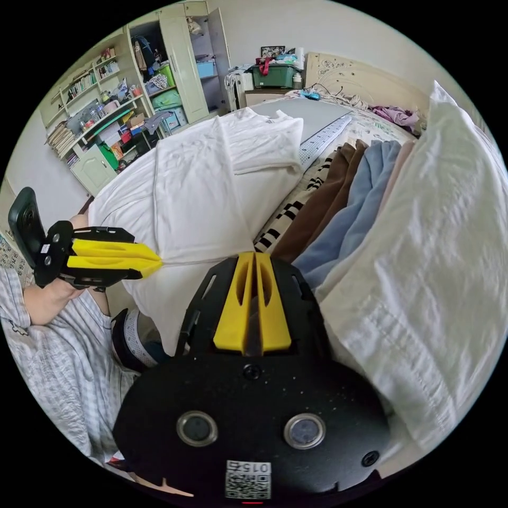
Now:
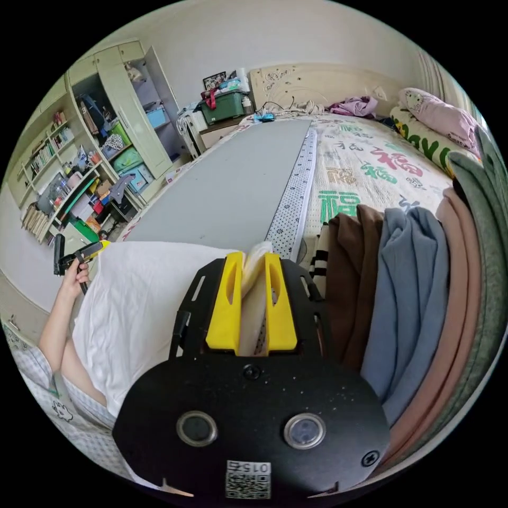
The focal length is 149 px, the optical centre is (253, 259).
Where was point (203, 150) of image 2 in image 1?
[242, 107]
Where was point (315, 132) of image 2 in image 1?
[350, 118]
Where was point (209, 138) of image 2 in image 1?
[252, 99]
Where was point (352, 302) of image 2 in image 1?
[343, 170]
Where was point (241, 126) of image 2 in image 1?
[286, 96]
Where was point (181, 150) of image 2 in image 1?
[221, 104]
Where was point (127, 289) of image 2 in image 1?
[165, 159]
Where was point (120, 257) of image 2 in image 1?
[162, 146]
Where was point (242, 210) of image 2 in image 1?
[276, 132]
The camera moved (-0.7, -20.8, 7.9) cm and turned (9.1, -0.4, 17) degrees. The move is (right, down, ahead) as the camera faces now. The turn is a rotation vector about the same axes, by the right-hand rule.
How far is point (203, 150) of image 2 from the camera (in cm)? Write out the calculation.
In image 1: (242, 107)
Lens distortion: too large to triangulate
Depth ≈ 165.9 cm
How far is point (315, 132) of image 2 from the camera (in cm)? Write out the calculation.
In image 1: (350, 118)
Lens distortion: too large to triangulate
Depth ≈ 60.5 cm
